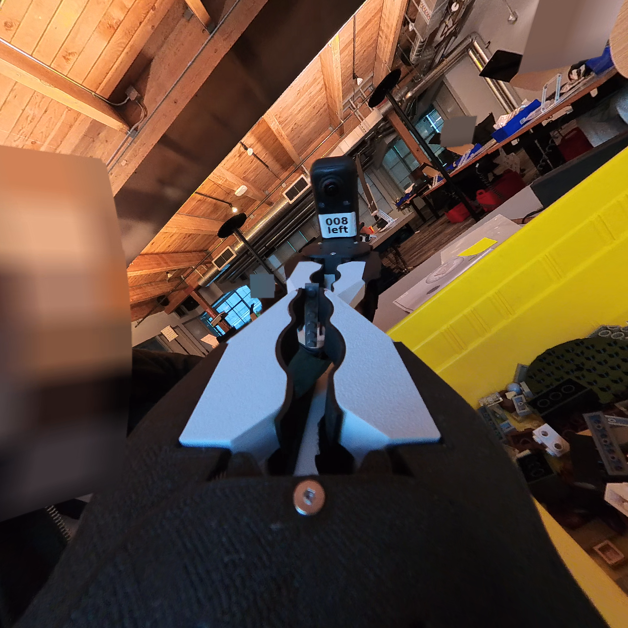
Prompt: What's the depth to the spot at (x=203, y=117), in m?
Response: 2.770 m.

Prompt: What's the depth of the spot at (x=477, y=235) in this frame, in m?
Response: 0.634 m.

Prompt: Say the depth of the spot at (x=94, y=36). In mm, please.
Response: 2117 mm.

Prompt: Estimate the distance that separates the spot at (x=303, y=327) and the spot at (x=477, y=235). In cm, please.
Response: 65.7 cm.

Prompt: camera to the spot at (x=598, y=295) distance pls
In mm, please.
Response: 208 mm.

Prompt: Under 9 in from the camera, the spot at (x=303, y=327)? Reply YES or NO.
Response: YES.

